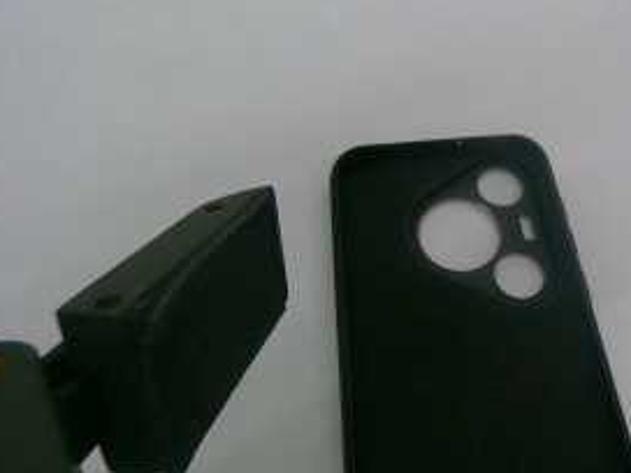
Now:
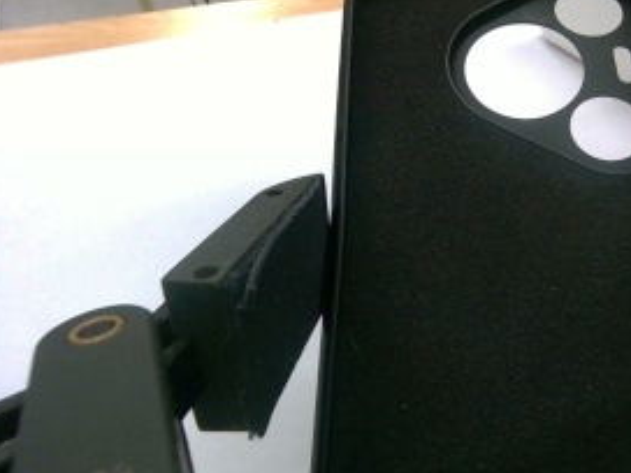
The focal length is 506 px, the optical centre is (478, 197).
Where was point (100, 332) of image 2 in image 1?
on the gripper
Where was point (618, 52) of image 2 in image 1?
moved
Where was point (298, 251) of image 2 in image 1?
on the gripper
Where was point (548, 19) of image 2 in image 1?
moved
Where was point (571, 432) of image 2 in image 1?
out of view
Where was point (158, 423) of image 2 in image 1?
on the gripper
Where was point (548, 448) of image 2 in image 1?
out of view
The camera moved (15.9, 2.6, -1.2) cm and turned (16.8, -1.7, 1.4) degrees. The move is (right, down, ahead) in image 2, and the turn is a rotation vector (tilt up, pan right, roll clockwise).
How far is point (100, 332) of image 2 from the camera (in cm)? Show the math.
In image 1: it moves with the camera, so can't triangulate
Depth by eye ~ 5.9 cm
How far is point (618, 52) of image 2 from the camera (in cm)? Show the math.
In image 1: it moved, so can't triangulate
Depth by eye ~ 11.2 cm
